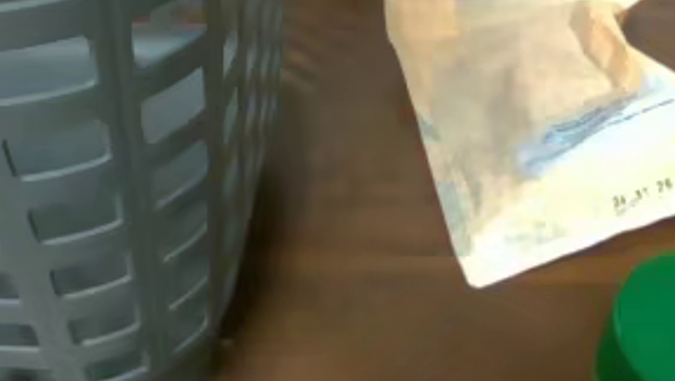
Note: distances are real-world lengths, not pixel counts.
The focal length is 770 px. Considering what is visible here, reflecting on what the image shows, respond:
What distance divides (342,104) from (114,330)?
22.7cm

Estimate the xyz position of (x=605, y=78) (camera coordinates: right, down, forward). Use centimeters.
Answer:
(13.0, -5.5, 37.0)

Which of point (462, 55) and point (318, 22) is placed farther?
point (318, 22)

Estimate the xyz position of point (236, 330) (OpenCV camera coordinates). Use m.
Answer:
(-0.041, 0.056, 0.314)

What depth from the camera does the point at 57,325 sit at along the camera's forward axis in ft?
0.733

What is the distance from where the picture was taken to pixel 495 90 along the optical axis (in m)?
0.407

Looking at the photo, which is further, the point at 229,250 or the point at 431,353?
the point at 431,353

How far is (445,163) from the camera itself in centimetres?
38.5

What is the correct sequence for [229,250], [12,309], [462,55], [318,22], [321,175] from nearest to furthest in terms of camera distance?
[12,309] < [229,250] < [321,175] < [462,55] < [318,22]

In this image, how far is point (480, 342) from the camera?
1.014 feet

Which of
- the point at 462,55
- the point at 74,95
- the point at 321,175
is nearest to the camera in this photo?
the point at 74,95

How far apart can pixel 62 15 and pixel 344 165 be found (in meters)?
0.252

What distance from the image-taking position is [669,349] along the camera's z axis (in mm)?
203

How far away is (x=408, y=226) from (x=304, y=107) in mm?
111

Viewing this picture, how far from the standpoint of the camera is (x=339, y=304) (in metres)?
0.324

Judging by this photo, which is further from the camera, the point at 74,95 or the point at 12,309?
the point at 12,309

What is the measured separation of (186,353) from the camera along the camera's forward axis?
0.263 m

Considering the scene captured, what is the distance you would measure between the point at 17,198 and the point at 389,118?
267 millimetres

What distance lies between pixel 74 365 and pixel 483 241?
0.177 m

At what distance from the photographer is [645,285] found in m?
0.220

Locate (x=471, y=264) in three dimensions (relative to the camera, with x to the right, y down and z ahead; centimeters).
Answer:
(5.7, 3.1, 33.5)

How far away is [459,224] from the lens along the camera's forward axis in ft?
1.145
